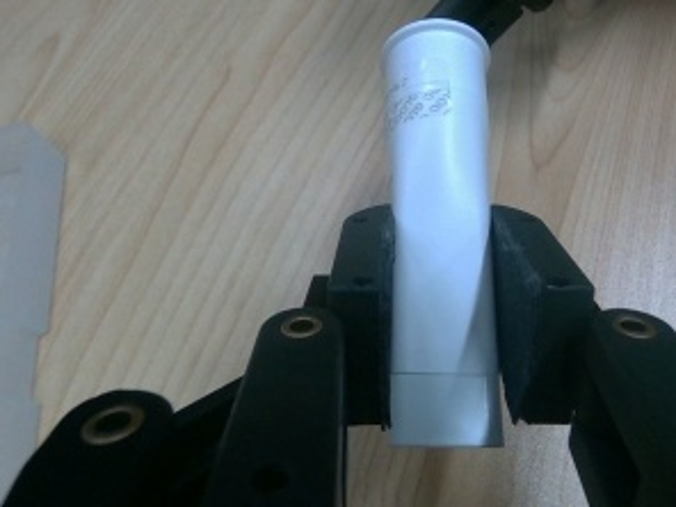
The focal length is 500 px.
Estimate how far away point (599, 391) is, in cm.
6.7
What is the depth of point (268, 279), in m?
0.155
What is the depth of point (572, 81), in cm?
18.1
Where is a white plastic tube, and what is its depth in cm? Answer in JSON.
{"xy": [444, 403], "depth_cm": 8.7}
